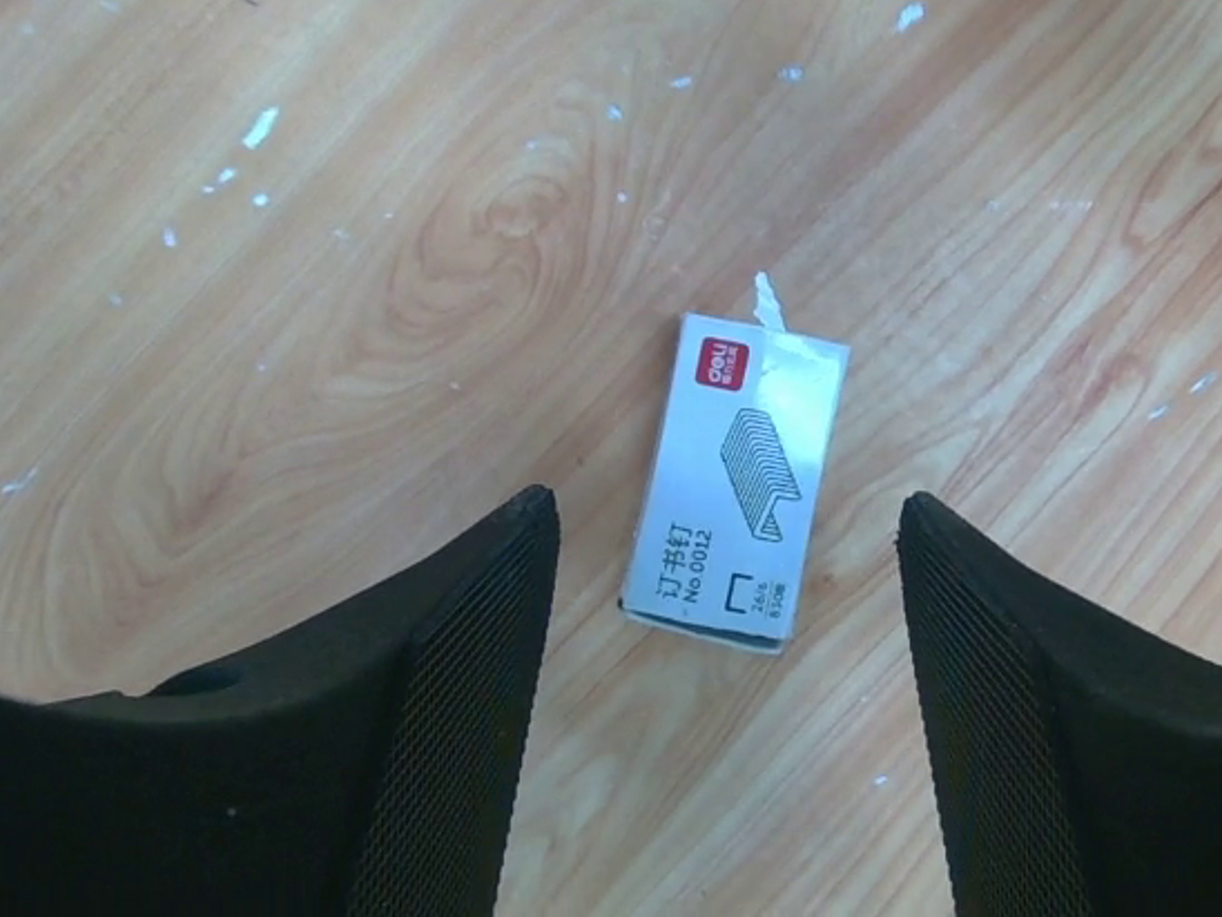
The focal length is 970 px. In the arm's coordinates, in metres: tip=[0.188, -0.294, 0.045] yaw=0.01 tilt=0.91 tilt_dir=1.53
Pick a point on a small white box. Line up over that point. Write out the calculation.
Small white box: at (723, 536)
Where the gripper would land: (718, 500)
Error right in the image: about 0.001 m
Error up in the image: about -0.007 m
Image right, in the arm's axes = (cos(yaw), sin(yaw)) = (cos(0.01), sin(0.01)) = (1.000, 0.010)
Image up, in the arm's axes = (-sin(yaw), cos(yaw)) = (-0.010, 1.000)
Move = error right * image right + error up * image up = 0.001 * (1.000, 0.010) + (-0.007) * (-0.010, 1.000) = (0.001, -0.007) m
Target = tip + move = (0.188, -0.294) + (0.001, -0.007) = (0.189, -0.301) m
Length of the move = sqrt(0.001^2 + (-0.007)^2) = 0.007 m
Already lined up (within 0.02 m)? 0.007 < 0.02, so yes
